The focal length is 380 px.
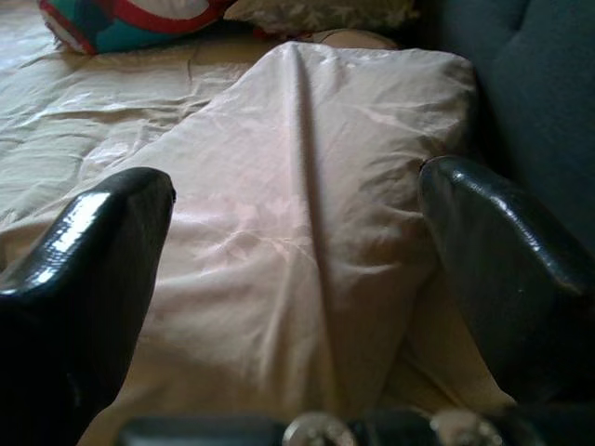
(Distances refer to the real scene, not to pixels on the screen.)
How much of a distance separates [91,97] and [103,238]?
831 millimetres

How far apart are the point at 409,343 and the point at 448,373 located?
1.63 inches

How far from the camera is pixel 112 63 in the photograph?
2.808 feet

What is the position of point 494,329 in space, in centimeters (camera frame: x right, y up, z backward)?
(3.9, -2.1, -7.3)

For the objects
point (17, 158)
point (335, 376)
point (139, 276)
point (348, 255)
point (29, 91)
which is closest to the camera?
point (139, 276)

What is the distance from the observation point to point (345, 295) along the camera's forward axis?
0.262m

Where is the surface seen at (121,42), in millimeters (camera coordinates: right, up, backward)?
(-403, 412, -861)

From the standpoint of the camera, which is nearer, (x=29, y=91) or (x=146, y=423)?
(x=146, y=423)

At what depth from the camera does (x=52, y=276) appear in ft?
0.182

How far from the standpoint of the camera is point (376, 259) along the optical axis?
0.964ft

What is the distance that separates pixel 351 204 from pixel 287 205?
56 mm

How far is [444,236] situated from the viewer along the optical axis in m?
0.091

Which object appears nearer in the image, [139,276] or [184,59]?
[139,276]

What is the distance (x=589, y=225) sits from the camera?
13.83 inches

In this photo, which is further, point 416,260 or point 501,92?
point 501,92

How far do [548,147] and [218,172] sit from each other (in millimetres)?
355

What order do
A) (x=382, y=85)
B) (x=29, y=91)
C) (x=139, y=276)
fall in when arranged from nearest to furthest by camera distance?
(x=139, y=276) < (x=382, y=85) < (x=29, y=91)

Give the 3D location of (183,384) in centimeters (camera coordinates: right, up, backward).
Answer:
(-7.6, -11.1, -25.3)

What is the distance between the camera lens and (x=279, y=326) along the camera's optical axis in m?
0.236

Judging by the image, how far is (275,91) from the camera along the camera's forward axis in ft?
1.706

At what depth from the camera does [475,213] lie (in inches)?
2.98

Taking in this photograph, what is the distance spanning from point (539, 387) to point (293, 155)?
1.098 ft

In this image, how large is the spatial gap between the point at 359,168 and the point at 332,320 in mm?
166
